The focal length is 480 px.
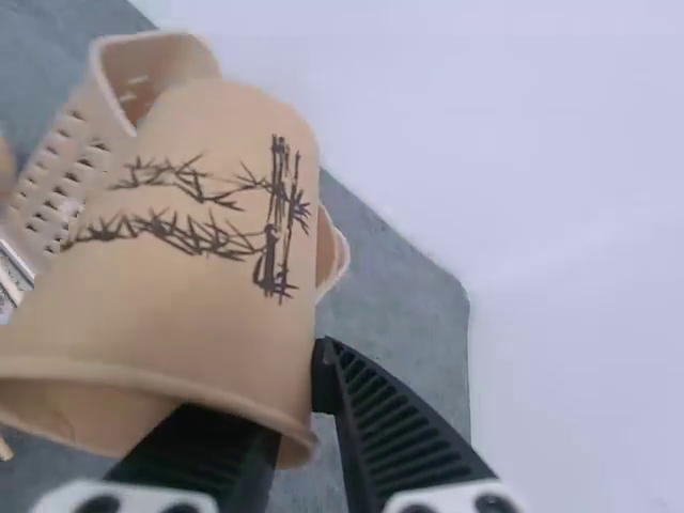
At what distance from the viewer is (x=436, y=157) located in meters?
0.548

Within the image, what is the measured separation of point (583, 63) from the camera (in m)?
0.448

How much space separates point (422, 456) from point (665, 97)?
1.702ft

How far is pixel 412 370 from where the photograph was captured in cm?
53.6

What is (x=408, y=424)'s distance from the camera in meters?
0.094

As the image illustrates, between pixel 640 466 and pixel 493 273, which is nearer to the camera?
pixel 640 466

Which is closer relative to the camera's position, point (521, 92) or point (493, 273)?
point (521, 92)

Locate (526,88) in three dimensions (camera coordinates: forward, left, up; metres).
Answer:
(0.473, -0.183, 0.160)

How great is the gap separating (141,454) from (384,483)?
0.042 meters

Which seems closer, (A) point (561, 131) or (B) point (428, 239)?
(A) point (561, 131)

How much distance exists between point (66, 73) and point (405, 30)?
285 millimetres

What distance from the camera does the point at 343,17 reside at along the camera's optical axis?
43.5cm

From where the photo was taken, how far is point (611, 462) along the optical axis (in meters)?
0.452

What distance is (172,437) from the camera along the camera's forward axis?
8.9cm

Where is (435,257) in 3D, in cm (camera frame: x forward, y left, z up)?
(67.9, -13.7, -0.5)

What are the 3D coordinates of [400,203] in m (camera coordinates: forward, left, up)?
(0.605, -0.078, 0.062)

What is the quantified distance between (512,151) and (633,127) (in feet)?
0.384

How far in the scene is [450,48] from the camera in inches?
17.66

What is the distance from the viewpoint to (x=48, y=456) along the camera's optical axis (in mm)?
269

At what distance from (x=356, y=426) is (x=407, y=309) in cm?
49.1

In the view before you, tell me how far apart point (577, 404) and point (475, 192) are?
256mm
